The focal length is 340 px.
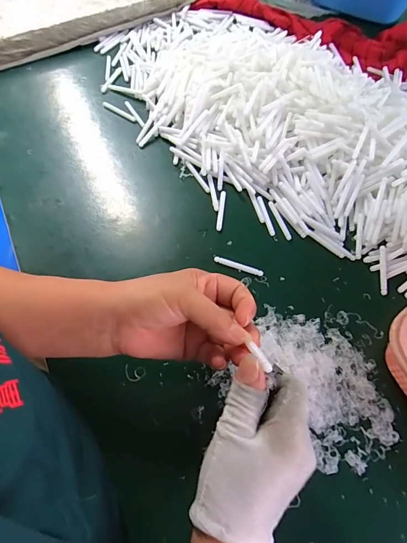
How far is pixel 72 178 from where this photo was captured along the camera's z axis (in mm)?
452

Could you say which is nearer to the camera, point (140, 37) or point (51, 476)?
point (51, 476)

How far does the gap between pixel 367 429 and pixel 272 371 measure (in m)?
0.157

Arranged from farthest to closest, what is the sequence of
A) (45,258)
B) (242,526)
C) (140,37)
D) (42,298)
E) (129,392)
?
1. (140,37)
2. (45,258)
3. (129,392)
4. (42,298)
5. (242,526)

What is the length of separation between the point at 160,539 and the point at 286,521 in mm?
109

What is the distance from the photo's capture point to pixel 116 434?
32.2 centimetres

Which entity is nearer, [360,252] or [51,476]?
[51,476]

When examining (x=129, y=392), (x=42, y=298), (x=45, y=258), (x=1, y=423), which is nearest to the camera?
(x=1, y=423)

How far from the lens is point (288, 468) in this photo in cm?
21.9

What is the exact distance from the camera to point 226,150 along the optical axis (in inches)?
18.16

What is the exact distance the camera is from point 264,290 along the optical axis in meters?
0.395

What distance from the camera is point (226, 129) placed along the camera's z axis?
18.78 inches

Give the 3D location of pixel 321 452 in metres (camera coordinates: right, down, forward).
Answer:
(0.108, 0.167, 0.316)

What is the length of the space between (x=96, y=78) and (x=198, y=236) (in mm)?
323

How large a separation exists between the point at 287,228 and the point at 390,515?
0.999ft

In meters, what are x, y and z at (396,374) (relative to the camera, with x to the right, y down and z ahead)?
(0.190, 0.101, 0.337)

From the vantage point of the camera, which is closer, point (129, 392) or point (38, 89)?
point (129, 392)

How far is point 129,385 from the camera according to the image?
344 mm

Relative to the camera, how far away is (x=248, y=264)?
406 millimetres

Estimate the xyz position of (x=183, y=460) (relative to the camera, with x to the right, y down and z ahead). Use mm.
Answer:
(-18, 174, 317)

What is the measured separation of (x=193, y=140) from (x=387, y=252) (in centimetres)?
28.8

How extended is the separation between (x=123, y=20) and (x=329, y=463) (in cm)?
70.6

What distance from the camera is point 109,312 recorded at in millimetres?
269
